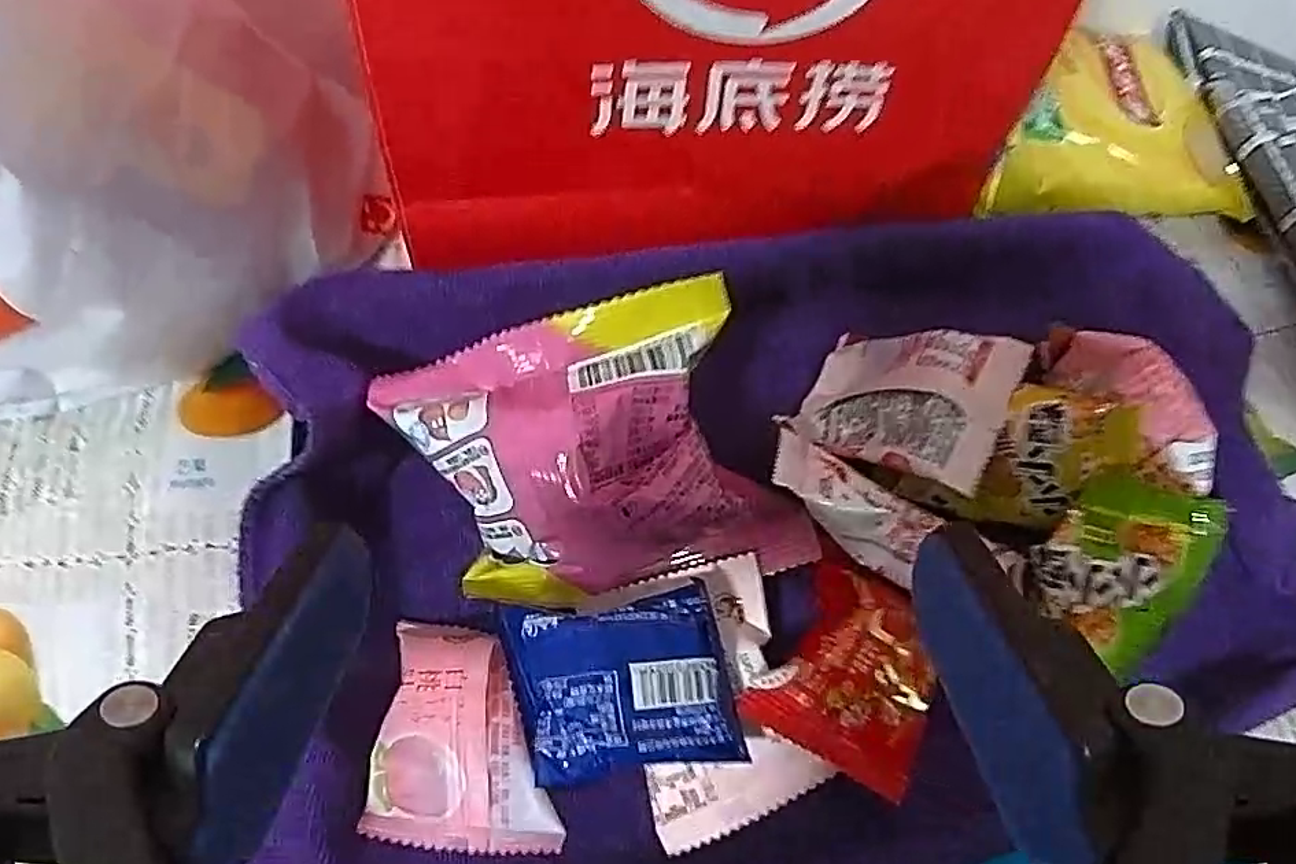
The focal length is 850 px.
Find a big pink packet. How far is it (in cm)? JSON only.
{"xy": [589, 454], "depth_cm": 21.0}
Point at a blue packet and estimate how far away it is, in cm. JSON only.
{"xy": [621, 679], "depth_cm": 20.0}
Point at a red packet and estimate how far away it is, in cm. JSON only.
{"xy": [848, 679], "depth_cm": 20.7}
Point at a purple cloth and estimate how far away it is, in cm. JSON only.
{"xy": [1133, 288], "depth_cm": 30.4}
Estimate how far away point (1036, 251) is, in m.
0.308
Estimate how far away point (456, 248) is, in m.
0.289
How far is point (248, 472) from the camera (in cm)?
26.2
